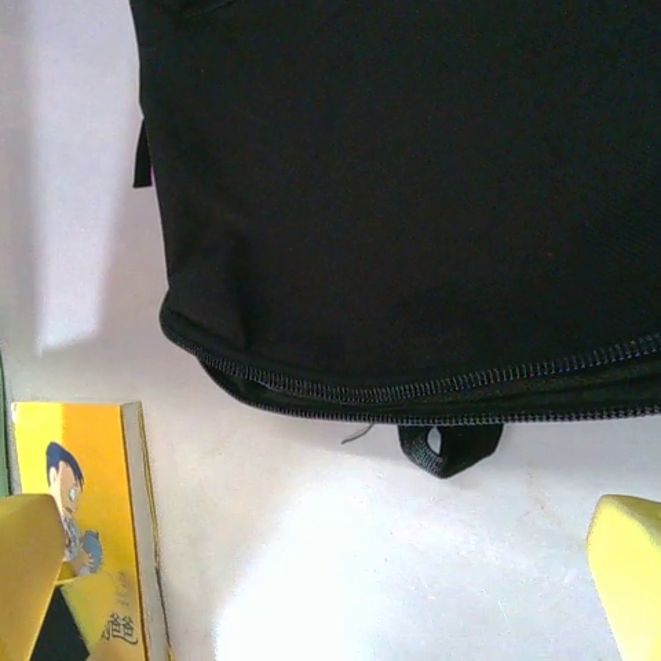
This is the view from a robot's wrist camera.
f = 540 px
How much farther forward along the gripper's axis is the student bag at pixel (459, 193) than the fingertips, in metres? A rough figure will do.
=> 0.12 m.
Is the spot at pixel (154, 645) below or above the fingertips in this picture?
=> Below.
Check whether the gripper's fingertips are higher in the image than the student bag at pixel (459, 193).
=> No.
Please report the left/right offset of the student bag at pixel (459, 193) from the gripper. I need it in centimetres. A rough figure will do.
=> 5 cm right.
